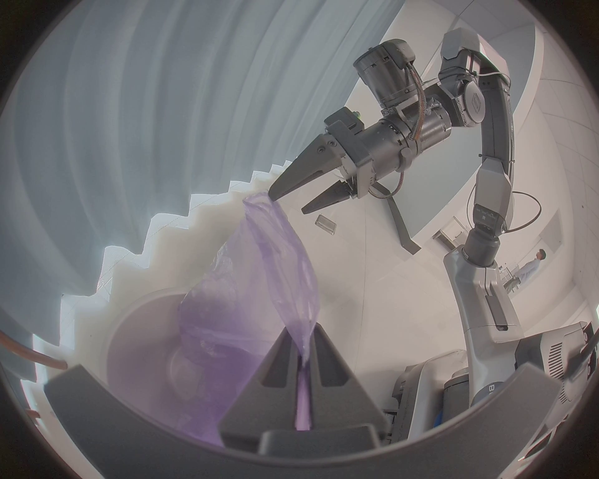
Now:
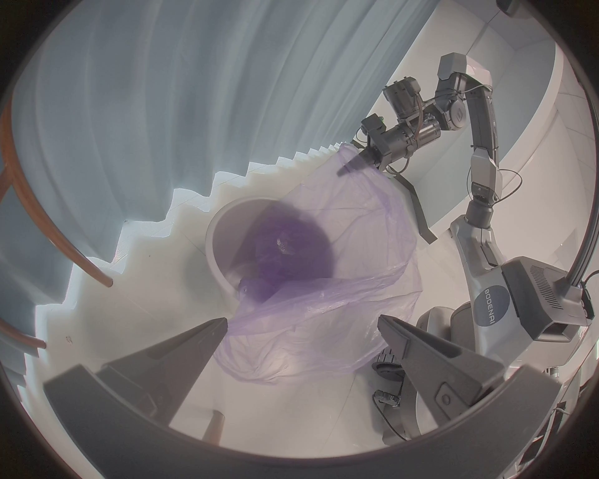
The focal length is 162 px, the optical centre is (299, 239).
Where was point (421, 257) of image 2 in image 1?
[406, 274]
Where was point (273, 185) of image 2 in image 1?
[225, 219]
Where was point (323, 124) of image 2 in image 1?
[284, 136]
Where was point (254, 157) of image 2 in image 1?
[198, 188]
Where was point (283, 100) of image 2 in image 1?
[223, 115]
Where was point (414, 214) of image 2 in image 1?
[393, 222]
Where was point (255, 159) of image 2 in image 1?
[200, 190]
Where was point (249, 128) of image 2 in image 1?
[180, 159]
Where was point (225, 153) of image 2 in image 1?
[158, 193]
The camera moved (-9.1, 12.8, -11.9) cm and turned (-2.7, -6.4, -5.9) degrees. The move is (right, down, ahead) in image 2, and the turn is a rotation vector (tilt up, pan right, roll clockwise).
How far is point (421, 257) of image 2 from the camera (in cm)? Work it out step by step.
Same point in image 1: (406, 274)
Lens distortion: too large to triangulate
Depth ≈ 92.5 cm
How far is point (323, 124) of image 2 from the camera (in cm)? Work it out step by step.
Same point in image 1: (284, 136)
Lens distortion: too large to triangulate
Depth ≈ 93.2 cm
